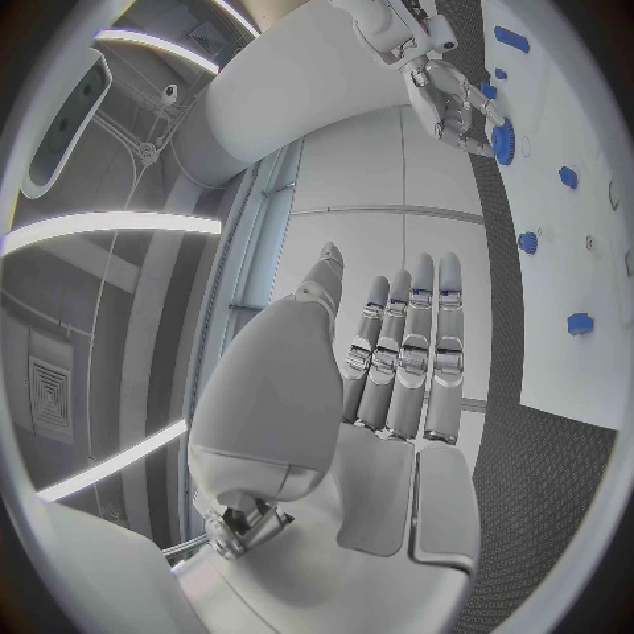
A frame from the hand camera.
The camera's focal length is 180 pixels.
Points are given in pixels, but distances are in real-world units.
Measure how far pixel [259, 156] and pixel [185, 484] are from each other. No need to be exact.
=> 2.8 metres.
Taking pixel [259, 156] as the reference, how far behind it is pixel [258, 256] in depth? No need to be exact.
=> 0.4 metres.
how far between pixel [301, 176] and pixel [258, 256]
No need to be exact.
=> 0.8 metres.
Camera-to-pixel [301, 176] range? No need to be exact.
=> 1.2 metres.
